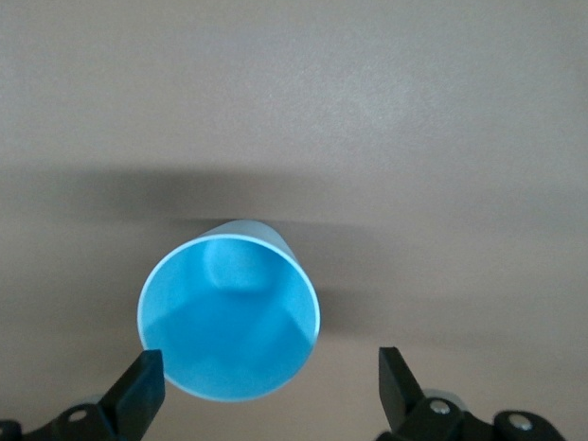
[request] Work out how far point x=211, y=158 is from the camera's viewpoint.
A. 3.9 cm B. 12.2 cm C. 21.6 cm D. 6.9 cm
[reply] C.
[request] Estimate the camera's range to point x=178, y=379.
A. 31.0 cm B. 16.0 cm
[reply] B.
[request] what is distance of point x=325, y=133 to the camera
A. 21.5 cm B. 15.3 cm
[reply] A.
